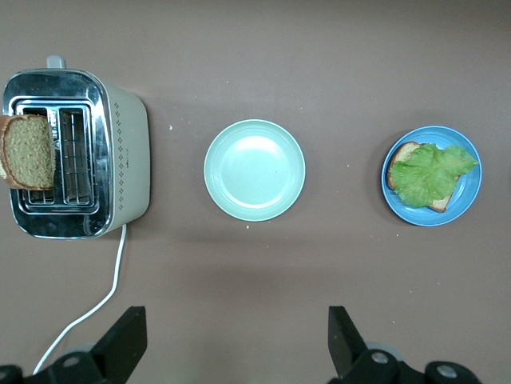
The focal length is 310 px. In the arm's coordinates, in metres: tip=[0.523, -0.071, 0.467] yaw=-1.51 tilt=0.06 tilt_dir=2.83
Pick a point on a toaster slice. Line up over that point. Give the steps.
Toaster slice: at (28, 150)
Where the gripper would land: (258, 192)
Gap right in the image ≈ -0.317 m
Gap up in the image ≈ 0.092 m
Image right, in the arm's axes = (cos(yaw), sin(yaw)) = (cos(-1.51), sin(-1.51)) = (0.061, -0.998)
Image up, in the arm's axes = (-sin(yaw), cos(yaw)) = (0.998, 0.061)
Move = gap right * image right + gap up * image up = -0.317 * (0.061, -0.998) + 0.092 * (0.998, 0.061) = (0.072, 0.322) m
Goal = tip + move = (0.523, -0.071) + (0.072, 0.322) = (0.595, 0.251) m
Distance to move = sqrt(0.072^2 + 0.322^2) = 0.330 m
Lined up before the move (within 0.02 m)? 0.330 >= 0.02, so no
